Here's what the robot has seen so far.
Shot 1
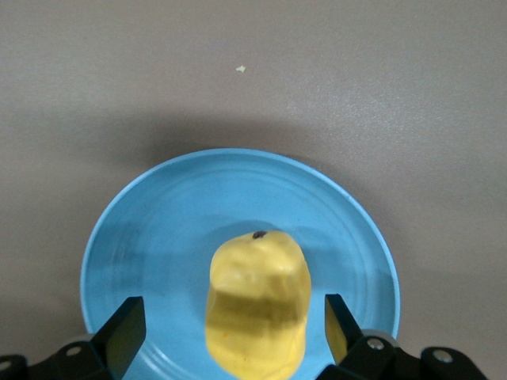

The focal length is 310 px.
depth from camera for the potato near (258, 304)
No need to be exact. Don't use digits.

One hundred fifty-four millimetres.

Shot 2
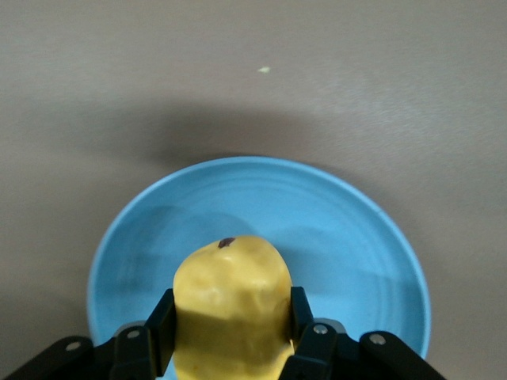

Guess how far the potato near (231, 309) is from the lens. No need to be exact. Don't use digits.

One hundred twenty-four millimetres.

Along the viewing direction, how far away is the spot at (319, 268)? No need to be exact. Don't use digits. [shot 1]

One hundred ninety-two millimetres.

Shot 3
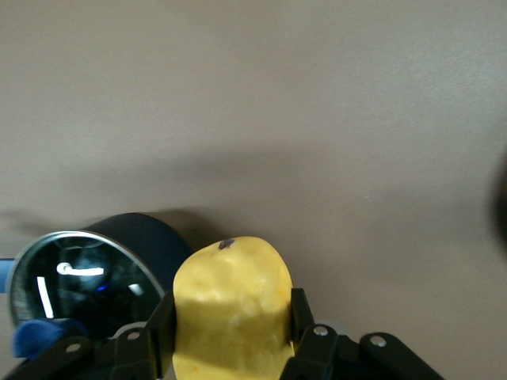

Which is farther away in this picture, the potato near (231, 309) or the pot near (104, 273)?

The pot.

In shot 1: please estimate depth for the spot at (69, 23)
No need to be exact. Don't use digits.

One hundred eighty-six millimetres.

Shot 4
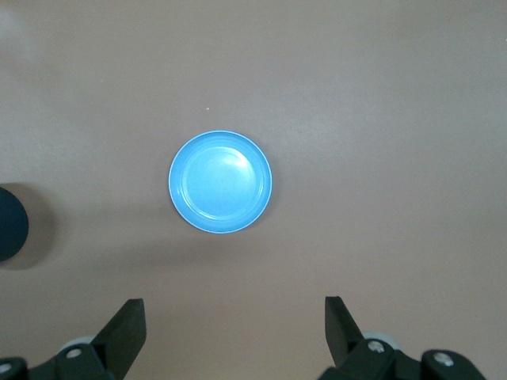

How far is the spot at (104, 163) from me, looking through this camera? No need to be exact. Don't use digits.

Five hundred ninety-seven millimetres.

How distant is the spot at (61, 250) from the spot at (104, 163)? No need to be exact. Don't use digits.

One hundred ninety-seven millimetres.

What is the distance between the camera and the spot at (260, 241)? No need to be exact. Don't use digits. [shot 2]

One hundred forty-three millimetres.

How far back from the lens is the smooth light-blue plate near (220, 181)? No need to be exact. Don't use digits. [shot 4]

Five hundred ninety-nine millimetres.

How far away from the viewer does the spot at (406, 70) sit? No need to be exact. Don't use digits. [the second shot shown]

One hundred sixty-three millimetres.

